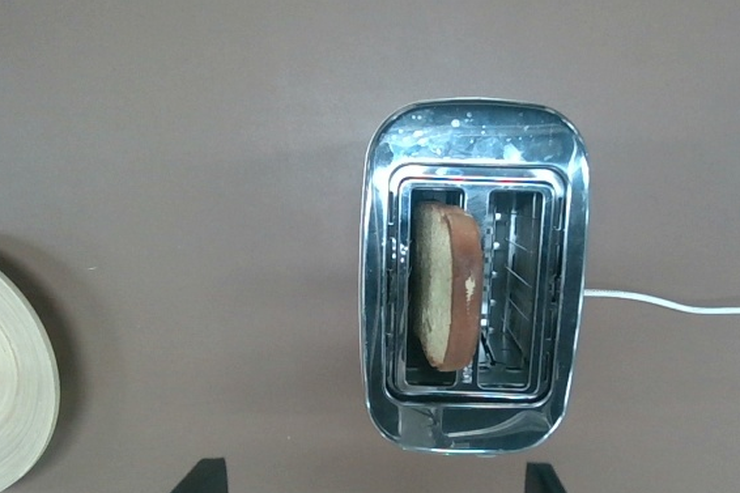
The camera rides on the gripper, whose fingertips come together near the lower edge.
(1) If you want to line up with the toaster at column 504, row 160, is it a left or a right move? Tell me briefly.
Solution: Easy: right.
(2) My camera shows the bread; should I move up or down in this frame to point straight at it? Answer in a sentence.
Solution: Move the hand up.
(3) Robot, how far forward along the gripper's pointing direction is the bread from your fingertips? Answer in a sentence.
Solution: I'd say 14.8 centimetres.
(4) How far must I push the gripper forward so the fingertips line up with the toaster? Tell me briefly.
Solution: Around 17.9 centimetres forward.
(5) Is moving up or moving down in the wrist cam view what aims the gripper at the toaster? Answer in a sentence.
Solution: I'd say up.
